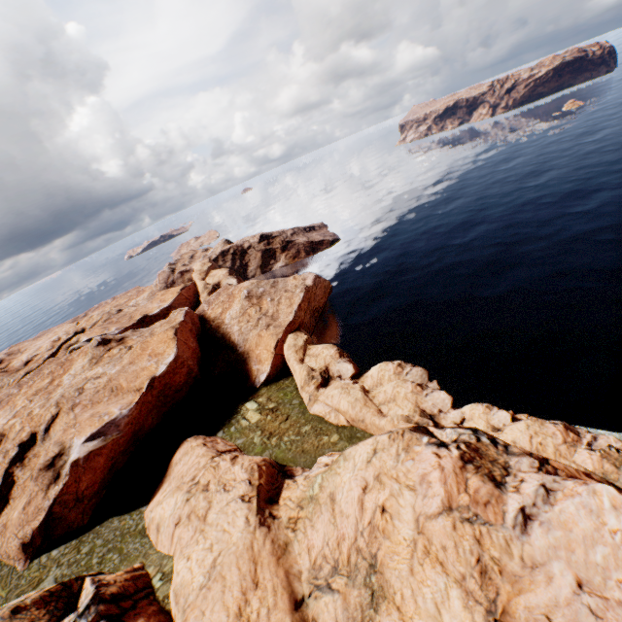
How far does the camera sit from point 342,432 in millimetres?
31984

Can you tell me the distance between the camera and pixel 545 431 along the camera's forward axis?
2297 cm

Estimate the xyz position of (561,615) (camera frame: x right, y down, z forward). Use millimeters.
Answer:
(11435, 13922, 14211)

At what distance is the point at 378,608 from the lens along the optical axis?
53.7ft

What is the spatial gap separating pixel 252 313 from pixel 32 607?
4201 cm

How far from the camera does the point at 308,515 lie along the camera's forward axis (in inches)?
861

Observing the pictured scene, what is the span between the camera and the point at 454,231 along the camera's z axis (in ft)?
217

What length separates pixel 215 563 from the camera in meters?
20.0

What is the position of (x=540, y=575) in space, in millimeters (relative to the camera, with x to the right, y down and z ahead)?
(11219, 12926, 15180)

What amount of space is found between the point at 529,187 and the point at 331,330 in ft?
193

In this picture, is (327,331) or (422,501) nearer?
(422,501)

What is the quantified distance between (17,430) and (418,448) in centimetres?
4588

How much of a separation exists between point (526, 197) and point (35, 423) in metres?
92.7

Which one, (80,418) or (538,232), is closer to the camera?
(80,418)

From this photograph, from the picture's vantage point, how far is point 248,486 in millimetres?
24391

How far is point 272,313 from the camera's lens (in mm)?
53625

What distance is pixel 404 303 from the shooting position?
51000 mm

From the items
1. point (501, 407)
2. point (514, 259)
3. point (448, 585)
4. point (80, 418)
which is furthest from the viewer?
point (514, 259)

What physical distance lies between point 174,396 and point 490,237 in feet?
198

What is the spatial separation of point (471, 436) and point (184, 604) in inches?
821

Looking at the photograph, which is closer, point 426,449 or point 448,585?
point 448,585

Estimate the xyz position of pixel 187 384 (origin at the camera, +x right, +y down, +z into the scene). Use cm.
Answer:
(-1790, 1060, 4494)

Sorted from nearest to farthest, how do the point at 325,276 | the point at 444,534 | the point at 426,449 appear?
the point at 444,534, the point at 426,449, the point at 325,276
